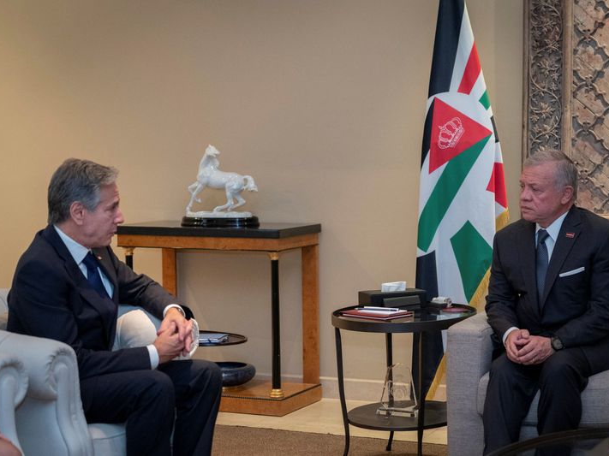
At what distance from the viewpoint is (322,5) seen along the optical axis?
4.85 m

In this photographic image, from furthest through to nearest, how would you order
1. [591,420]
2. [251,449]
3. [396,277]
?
[396,277] → [251,449] → [591,420]

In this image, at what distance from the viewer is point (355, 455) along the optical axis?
12.8ft

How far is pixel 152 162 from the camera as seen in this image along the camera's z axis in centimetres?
527

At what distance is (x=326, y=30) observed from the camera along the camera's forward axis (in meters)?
4.85

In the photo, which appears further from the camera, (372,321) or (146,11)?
(146,11)

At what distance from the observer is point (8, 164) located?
5670mm

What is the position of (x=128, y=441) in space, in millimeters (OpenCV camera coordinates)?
(-538, 650, 2849)

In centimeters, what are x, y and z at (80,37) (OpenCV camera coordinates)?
(-129, -111, 541)

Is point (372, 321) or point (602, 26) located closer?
point (372, 321)

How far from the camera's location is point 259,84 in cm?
501

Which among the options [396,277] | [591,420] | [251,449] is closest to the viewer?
[591,420]

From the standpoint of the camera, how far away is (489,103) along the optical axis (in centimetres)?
434

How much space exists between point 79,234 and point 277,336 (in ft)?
6.13

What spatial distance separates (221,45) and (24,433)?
2.90 m

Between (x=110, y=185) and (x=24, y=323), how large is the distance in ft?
1.68

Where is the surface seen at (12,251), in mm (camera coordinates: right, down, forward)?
(-1775, 141, 5689)

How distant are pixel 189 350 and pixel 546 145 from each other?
2.12 metres

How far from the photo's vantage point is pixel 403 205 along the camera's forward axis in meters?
4.75

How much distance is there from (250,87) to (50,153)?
4.43ft

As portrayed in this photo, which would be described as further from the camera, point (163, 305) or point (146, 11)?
point (146, 11)

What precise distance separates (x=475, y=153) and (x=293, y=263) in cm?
126

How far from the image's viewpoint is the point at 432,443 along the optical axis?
4.09 m
